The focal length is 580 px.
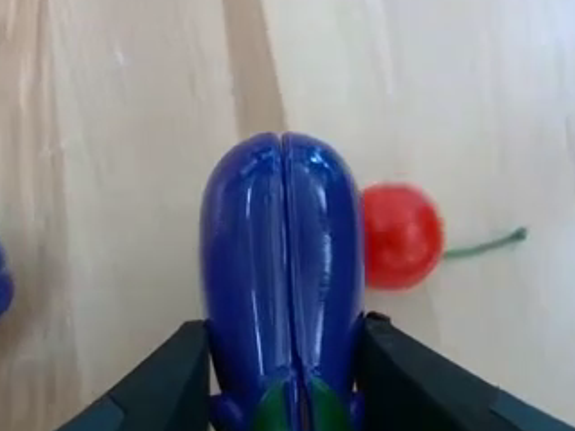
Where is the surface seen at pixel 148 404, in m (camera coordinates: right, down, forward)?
(-0.017, 0.023, 0.069)

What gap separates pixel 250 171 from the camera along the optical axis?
0.340ft

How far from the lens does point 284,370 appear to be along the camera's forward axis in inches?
3.54

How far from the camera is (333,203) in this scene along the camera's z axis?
0.337 feet

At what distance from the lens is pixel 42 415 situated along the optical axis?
4.88 inches

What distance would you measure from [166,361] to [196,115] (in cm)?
7.8

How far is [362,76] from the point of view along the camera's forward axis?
159 mm

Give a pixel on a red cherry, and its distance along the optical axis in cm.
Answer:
(401,237), 12.9 cm

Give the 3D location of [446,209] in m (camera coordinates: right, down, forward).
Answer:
(0.041, -0.001, 0.156)

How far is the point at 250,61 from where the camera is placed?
0.500ft

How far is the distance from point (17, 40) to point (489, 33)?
0.414 feet

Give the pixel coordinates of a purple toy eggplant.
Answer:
[286,291]

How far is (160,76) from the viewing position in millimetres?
146

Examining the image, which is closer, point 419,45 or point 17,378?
point 17,378

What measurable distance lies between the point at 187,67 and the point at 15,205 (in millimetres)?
55

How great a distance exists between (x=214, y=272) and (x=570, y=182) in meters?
0.112

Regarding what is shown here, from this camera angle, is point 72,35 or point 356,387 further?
point 72,35

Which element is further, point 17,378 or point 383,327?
point 17,378

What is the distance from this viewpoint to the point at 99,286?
0.132 meters
